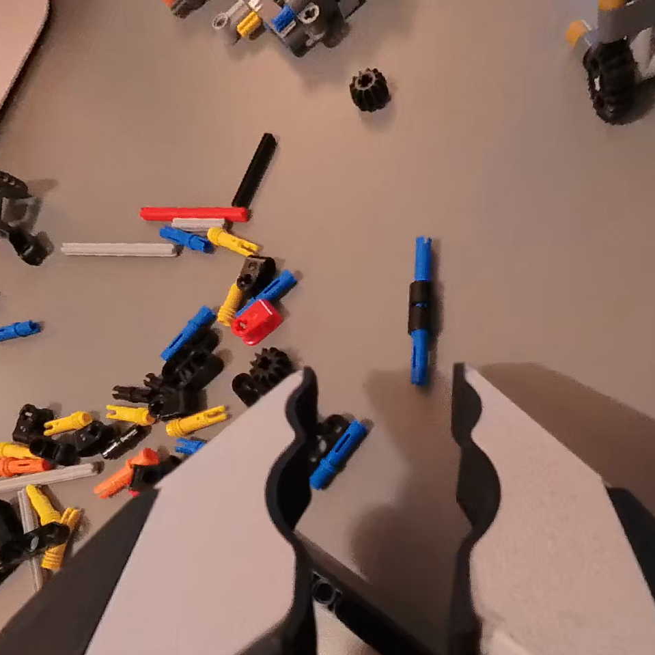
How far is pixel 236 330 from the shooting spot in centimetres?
19.0

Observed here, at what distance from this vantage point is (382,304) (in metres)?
0.181

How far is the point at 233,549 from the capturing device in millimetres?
78

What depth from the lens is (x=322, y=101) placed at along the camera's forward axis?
228mm

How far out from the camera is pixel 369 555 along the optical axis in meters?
0.148

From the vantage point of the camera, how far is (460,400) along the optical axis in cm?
12.4

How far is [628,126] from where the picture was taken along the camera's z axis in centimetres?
17.3

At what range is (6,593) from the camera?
191 mm
